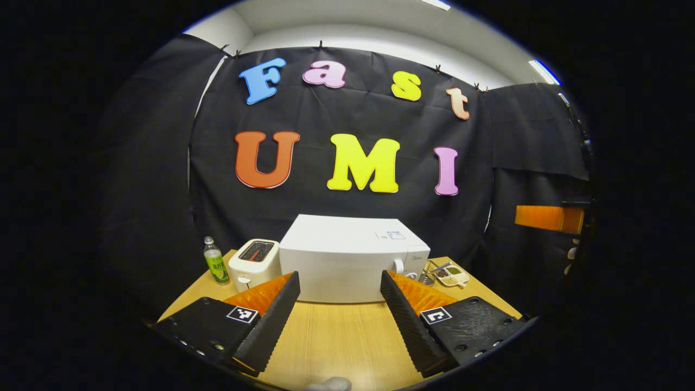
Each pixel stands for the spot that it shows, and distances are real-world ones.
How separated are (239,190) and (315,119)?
0.484m

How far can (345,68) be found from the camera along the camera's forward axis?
64.2 cm

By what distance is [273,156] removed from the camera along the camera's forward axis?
66.7 cm

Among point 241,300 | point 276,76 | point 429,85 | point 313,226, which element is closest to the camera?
point 241,300

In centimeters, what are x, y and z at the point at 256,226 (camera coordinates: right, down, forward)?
(-39.3, 13.7, 67.2)

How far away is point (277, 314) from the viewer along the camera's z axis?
0.254 feet

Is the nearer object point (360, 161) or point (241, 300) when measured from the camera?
point (241, 300)

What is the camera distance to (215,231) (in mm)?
642

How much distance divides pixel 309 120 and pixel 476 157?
0.917m

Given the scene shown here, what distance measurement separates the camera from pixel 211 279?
392 mm

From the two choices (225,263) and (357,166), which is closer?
(225,263)

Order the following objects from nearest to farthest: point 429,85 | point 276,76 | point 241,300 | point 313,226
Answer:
point 241,300, point 313,226, point 276,76, point 429,85

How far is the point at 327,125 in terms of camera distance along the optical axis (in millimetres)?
695

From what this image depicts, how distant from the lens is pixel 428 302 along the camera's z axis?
81 mm

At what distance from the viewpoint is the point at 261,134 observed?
639 mm

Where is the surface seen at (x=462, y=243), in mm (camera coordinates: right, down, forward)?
(689, 304, 829)

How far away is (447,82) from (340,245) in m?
1.182

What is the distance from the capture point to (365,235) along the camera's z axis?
1.472 feet

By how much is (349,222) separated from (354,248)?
184 mm

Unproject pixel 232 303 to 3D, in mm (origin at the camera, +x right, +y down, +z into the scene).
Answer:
(-71, 74, 70)

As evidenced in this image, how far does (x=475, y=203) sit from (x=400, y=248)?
29.02 inches

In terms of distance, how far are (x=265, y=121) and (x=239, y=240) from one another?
24.43 inches

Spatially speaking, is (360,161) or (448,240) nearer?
(360,161)
